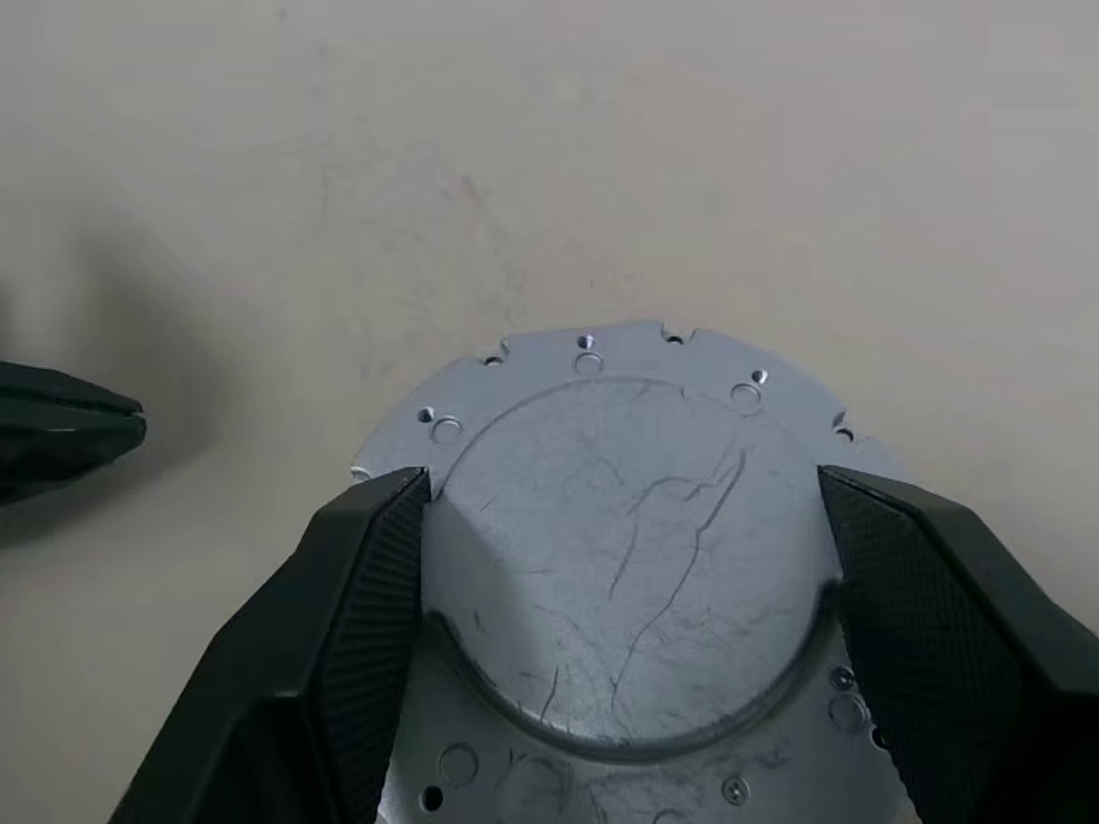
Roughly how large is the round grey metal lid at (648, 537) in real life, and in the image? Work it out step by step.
Actual size: about 6.8 cm
Edges: (469, 359), (796, 685)
Size in the image = sqrt((796 - 469)^2 + (685 - 359)^2) = 462 px
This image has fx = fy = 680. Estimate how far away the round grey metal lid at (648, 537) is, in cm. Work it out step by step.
Distance from the camera = focal length * actual size / size in the image = 680 * 6.8 / 462 = 10.0 cm
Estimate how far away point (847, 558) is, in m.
0.088
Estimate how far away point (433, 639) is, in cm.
8.9
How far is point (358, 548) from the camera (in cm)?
7.2
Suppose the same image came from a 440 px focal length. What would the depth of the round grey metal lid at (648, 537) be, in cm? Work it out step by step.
Distance from the camera = focal length * actual size / size in the image = 440 * 6.8 / 462 = 6.5 cm
